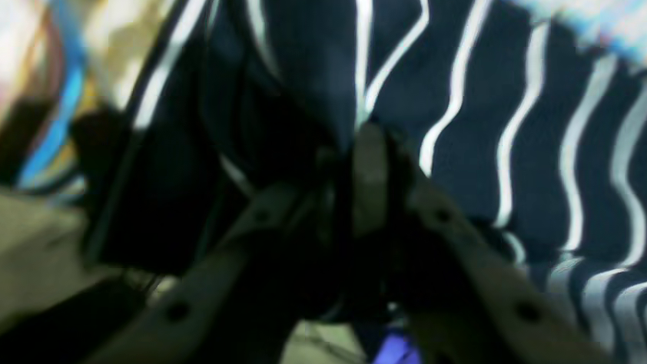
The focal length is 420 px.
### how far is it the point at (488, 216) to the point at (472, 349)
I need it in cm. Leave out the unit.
8.8

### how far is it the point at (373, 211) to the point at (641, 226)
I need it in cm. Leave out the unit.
15.3

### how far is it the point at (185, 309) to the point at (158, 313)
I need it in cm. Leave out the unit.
0.4

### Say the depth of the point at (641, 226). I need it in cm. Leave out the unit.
17.3

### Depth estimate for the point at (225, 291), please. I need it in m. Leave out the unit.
0.071

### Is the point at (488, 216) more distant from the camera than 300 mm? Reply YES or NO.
NO

